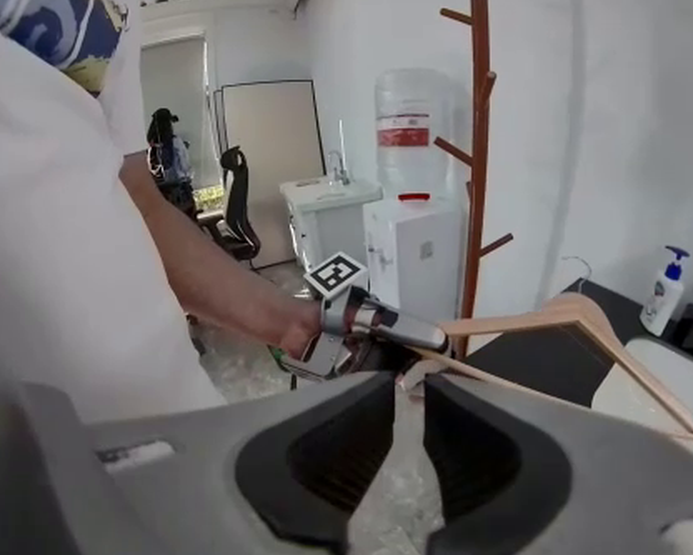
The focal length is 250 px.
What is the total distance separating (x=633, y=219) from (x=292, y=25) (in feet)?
11.365

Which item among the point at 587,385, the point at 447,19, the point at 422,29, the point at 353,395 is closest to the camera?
the point at 353,395

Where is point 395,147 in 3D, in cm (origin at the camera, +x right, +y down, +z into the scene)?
(14.4, -41.5, 72.4)

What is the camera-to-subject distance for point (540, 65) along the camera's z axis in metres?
0.358

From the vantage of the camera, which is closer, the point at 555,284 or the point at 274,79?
the point at 555,284

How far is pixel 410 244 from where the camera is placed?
2.616 feet

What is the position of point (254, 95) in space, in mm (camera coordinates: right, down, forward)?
(-986, -1704, 2091)

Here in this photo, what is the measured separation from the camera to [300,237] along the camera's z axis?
5.631 feet

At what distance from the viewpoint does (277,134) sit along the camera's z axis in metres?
2.268

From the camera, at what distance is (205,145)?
2.483 m

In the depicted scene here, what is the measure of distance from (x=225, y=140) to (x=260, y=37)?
1.277m

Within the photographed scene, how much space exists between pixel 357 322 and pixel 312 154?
250.3 centimetres

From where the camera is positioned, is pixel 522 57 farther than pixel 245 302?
Yes

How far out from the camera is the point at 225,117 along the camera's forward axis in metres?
2.105

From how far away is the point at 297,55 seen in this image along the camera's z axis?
2.218 m

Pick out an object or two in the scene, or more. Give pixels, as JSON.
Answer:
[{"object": "hanger", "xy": [590, 317]}, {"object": "rack", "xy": [482, 70]}]

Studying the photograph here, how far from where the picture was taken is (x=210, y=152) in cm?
252.3

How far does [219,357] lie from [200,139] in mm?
2303
